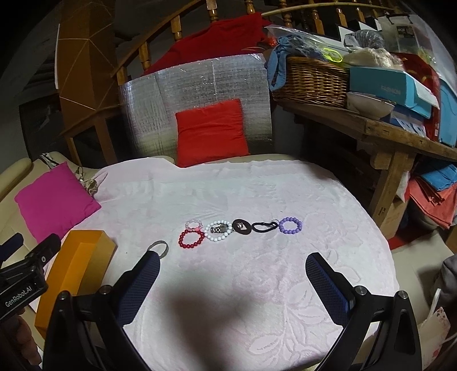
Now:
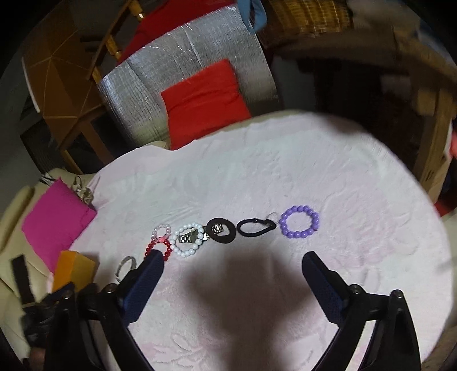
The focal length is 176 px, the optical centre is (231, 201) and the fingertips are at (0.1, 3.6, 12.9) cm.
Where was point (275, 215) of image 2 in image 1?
[276, 221]
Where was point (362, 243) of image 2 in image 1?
[327, 238]
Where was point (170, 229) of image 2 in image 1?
[201, 223]
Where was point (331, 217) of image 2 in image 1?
[309, 224]
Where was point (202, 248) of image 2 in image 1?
[229, 236]
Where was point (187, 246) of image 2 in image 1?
[218, 234]
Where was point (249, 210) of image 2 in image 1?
[258, 217]
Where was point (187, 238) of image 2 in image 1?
[218, 229]
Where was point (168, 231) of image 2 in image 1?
[201, 224]
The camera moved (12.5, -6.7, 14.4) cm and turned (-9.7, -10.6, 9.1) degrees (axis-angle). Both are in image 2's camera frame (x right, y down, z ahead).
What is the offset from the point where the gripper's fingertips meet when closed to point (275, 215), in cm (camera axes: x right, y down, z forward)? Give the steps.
Same point in image 1: (276, 221)
Lens distortion: small
With the camera's turn undone = (276, 221) rotated by (9.7, 10.6, -9.1) degrees = (313, 181)
Disparity in x = 313 - 275 = 38 px
Pixels from centre = 313 - 231 = 82 px
Depth = (focal length * move right - pixels from centre * move ahead) / disparity = (176 * 12.5 - 82 * 14.4) / 38 = (2200 - 1180.8) / 38 = 1019.2 / 38 = 26.8 cm
Right of the camera ~ 7.0 cm
Down from the camera ~ 2.2 cm
From the fingertips = (right, down, depth) - fingertips = (7.0, 2.2, 26.8) - (0.1, 3.6, 12.9) = (6.9, -1.4, 13.9) cm
Would closing now pinch that exact spot? no
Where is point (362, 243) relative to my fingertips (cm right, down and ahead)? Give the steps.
Same point in image 1: (327, 238)
Lens distortion: too large to triangulate
Depth ~ 17.5 cm
Right of the camera ~ 17.0 cm
Down from the camera ~ 5.5 cm
From the fingertips = (right, down, depth) - fingertips = (17.0, 5.5, 17.5) - (0.1, 3.6, 12.9) = (16.9, 1.9, 4.6) cm
Would closing now pinch that exact spot? no
